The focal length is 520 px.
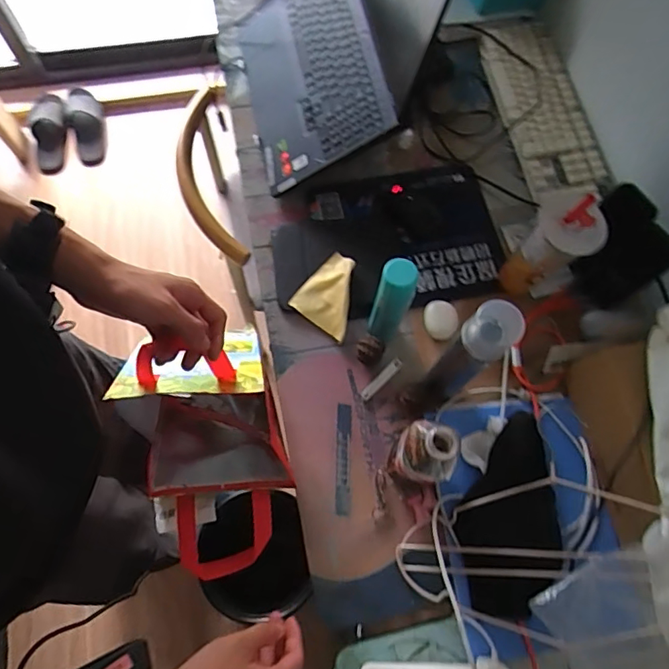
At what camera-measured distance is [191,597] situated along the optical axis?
1.18 metres

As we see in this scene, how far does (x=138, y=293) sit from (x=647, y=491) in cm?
60.9

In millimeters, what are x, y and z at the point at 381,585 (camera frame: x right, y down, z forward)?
(62, 330, 680)

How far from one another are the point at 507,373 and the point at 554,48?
637 millimetres

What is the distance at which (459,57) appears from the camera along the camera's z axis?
3.201 feet

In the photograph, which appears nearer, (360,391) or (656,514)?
(656,514)

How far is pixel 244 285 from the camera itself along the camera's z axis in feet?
3.71

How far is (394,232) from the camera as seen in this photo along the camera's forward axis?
84.6 cm

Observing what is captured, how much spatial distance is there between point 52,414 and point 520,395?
604 mm

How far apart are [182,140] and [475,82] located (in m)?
0.55

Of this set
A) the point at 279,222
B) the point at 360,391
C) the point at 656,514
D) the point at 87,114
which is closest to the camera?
the point at 656,514

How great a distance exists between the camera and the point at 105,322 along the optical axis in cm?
158.6

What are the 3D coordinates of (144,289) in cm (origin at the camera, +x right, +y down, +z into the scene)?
(-17.3, -4.1, 46.9)

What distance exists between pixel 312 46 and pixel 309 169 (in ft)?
0.70

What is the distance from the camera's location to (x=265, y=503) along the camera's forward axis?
675mm

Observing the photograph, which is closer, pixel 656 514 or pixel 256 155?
pixel 656 514

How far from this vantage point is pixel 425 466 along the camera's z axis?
596 mm

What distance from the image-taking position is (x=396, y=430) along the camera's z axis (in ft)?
2.44

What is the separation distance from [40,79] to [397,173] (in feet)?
5.14

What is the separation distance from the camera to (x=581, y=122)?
886 millimetres

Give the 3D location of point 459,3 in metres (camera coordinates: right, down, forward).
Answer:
(0.233, -0.618, 0.966)

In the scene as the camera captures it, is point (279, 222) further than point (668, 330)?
Yes

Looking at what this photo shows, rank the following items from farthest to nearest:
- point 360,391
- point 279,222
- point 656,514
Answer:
point 279,222 > point 360,391 > point 656,514
